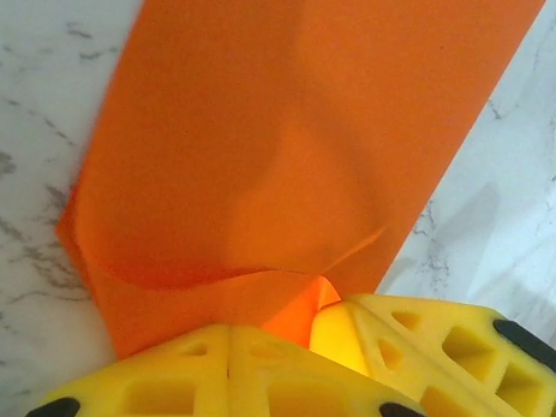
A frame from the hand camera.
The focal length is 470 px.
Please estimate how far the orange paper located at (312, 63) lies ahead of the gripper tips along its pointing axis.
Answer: I'd say 1.1 cm.
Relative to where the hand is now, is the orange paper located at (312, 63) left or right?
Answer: Right for the orange paper located at (312, 63).
